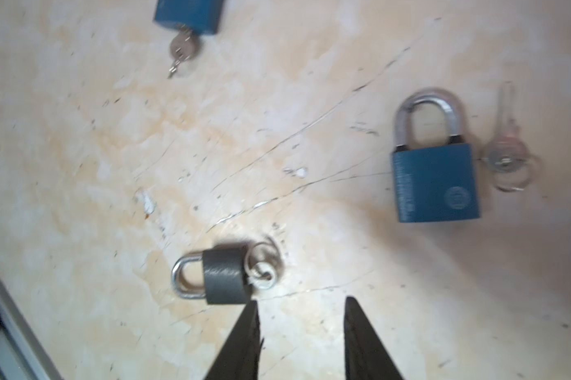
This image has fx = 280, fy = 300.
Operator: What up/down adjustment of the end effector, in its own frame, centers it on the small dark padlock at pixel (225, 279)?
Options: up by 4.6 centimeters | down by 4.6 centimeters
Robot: down by 4.6 centimeters
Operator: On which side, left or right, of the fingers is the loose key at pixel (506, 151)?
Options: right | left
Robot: right
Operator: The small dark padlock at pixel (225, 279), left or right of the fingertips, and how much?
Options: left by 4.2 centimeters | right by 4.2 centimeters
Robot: left by 4.2 centimeters
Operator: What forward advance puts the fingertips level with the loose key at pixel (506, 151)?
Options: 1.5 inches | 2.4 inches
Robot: 2.4 inches
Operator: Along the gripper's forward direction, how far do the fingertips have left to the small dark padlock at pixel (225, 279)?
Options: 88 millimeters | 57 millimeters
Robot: 57 millimeters
